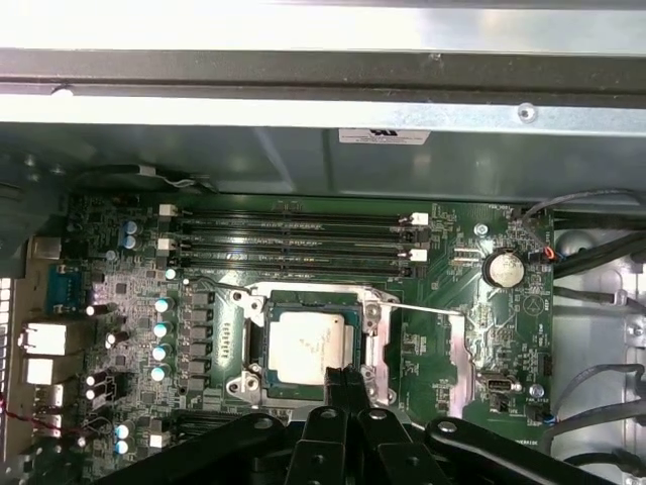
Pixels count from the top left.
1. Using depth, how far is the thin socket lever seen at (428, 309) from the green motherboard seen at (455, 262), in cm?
Around 3.4 cm.
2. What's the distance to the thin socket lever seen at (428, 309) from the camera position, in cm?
24.2 cm, roughly.
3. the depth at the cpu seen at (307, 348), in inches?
Its depth is about 9.4 in.
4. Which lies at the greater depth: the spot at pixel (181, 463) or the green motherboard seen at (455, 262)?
The green motherboard seen at (455, 262).
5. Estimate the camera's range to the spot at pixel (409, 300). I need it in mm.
About 245 mm from the camera.
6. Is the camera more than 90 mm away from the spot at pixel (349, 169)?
yes
